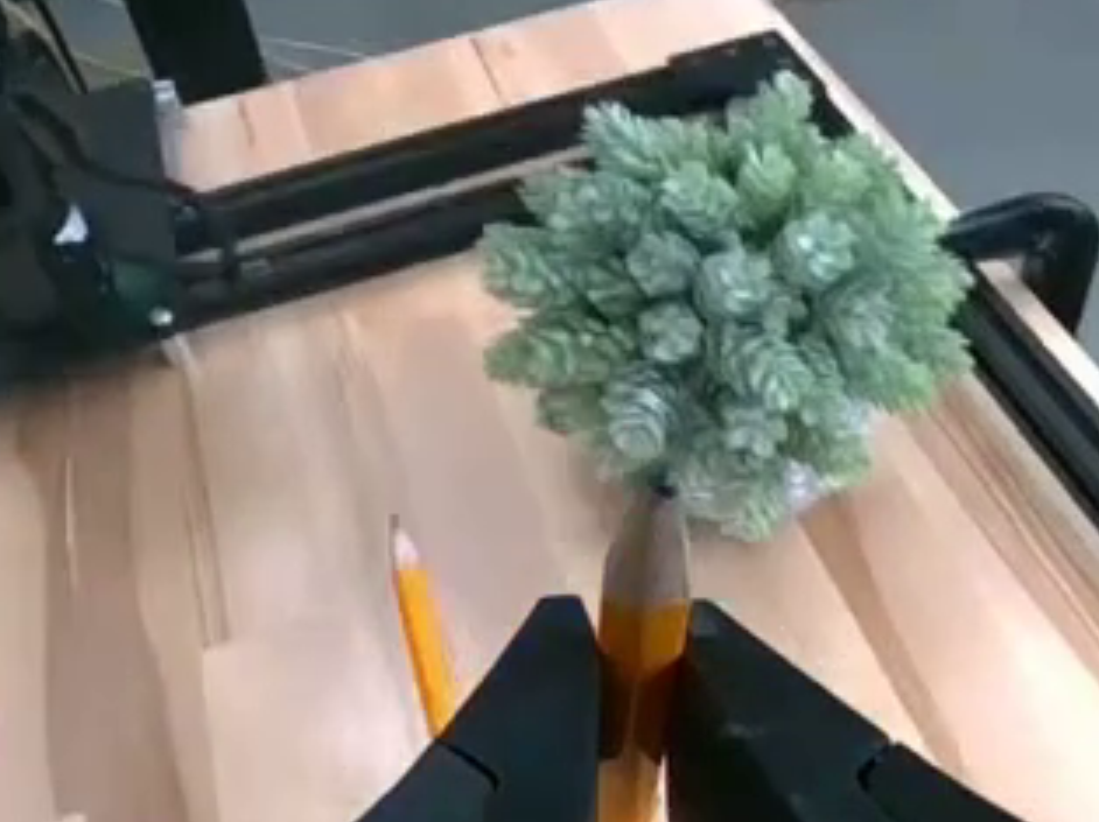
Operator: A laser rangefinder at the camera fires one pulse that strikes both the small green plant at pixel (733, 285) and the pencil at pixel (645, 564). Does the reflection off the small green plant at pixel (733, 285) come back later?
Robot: yes
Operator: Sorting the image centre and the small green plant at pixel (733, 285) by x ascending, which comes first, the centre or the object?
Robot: the centre
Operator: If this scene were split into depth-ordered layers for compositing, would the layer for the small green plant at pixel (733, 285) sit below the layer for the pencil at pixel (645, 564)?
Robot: yes
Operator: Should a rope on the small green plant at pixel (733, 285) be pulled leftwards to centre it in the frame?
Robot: yes
